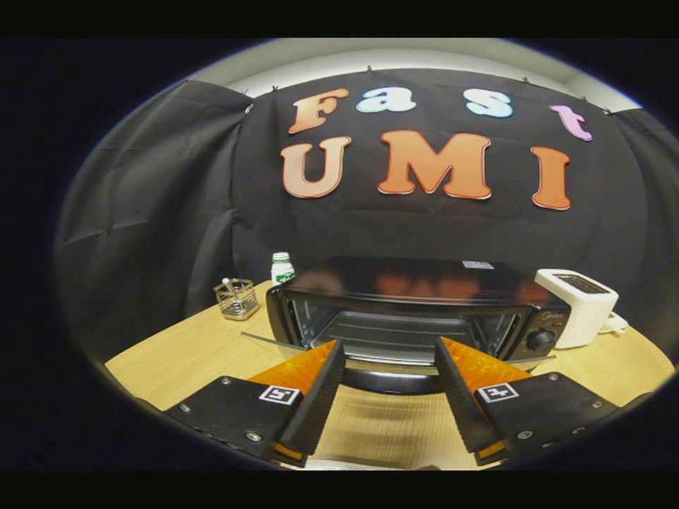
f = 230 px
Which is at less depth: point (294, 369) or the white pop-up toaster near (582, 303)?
Point (294, 369).
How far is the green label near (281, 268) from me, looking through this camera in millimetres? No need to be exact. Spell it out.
Four hundred sixty-four millimetres.
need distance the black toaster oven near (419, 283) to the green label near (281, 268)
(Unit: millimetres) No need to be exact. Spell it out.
Two hundred ninety-five millimetres.
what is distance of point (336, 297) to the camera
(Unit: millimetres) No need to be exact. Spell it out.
Two hundred thirty-one millimetres.
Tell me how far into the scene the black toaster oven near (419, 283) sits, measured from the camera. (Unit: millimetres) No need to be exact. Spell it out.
Two hundred sixty-four millimetres.
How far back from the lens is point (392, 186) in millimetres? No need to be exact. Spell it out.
Six hundred ninety-four millimetres.
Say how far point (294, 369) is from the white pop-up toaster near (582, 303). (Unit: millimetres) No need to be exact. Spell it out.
Four hundred fifty millimetres.
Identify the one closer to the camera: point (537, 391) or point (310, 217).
Point (537, 391).
